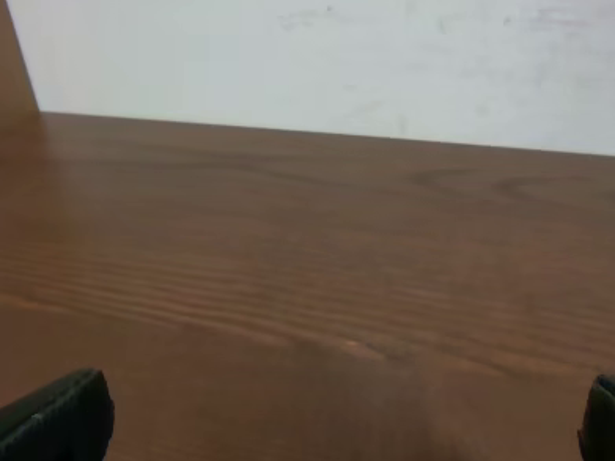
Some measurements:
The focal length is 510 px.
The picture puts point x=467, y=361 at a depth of 316mm.
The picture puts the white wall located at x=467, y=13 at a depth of 520mm.
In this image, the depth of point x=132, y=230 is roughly 453mm.
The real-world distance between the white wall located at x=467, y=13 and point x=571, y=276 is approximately 301mm.
